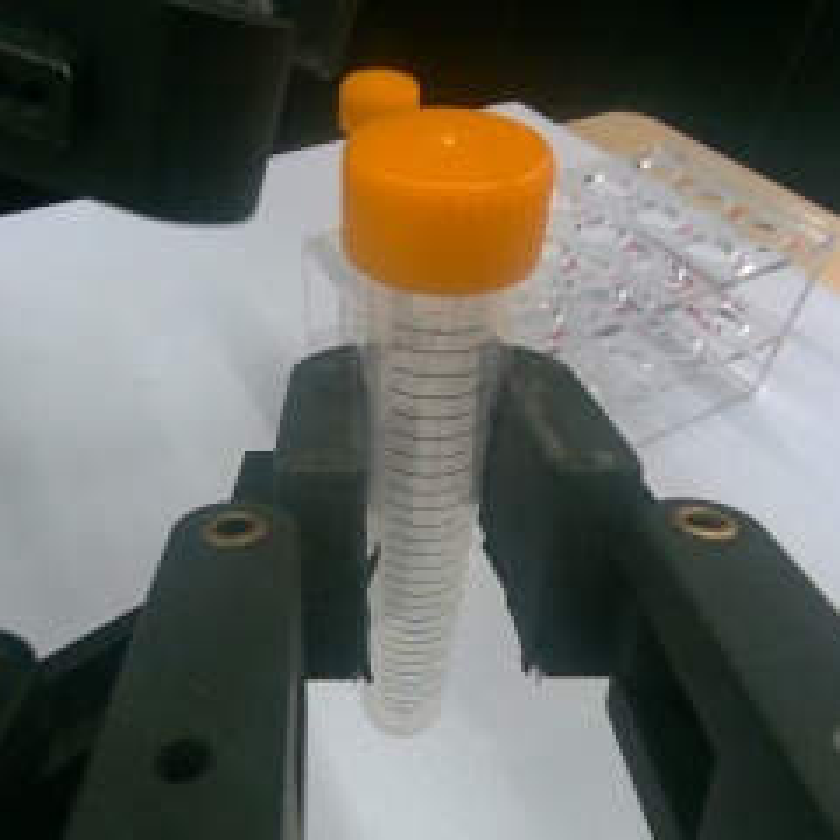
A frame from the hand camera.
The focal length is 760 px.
width across the orange cap at (449, 169) ... 1.9 centimeters
estimated depth of the orange cap at (449, 169) ... 6.6 centimeters
